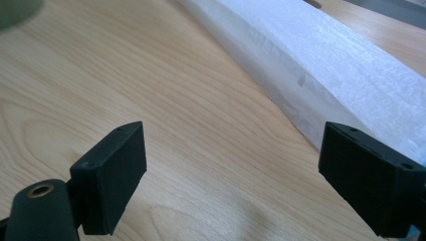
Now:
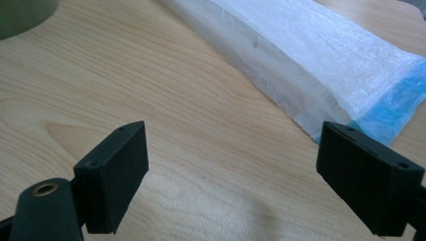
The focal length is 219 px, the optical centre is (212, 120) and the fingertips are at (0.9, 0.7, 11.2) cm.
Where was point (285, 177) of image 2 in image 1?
out of view
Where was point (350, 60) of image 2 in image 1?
[394, 102]
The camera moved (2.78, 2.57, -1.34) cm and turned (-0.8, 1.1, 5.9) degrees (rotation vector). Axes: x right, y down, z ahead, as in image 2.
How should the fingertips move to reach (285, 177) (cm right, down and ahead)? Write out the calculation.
Same point in image 1: out of view, so can't triangulate
Estimated depth ≈ 14.0 cm
Right of the camera = (x - centre x) * depth / focal length = (285 - 212) * 14.0 / 219 = 4.7 cm
Down from the camera = (y - centre y) * depth / focal length = (177 - 120) * 14.0 / 219 = 3.6 cm
From the fingertips = (right, down, depth) - fingertips = (4.7, 3.6, 14.0) - (0.9, 0.7, 11.2) = (3.8, 2.9, 2.8) cm
Between the fingers? no
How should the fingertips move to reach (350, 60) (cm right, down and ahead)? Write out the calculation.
Same point in image 1: (394, 102)
Lens distortion: small
With the camera's turn undone = (394, 102) rotated by (0.8, -1.1, -5.9) degrees = (384, 81)
Parallax in x = 384 - 350 = 34 px
Pixels from centre = 384 - 212 = 172 px
Depth = (focal length * move right - pixels from centre * move ahead) / parallax = (219 * 2.78 - 172 * (-1.34)) / 34 = (608.82 - (-230.48)) / 34 = 839.3 / 34 = 24.7 cm
Right of the camera = (x - centre x) * depth / focal length = (350 - 212) * 24.7 / 219 = 15.6 cm
Down from the camera = (y - centre y) * depth / focal length = (60 - 120) * 24.7 / 219 = -6.8 cm
From the fingertips = (right, down, depth) - fingertips = (15.6, -6.8, 24.7) - (0.9, 0.7, 11.2) = (14.7, -7.5, 13.5) cm
Between the fingers? no
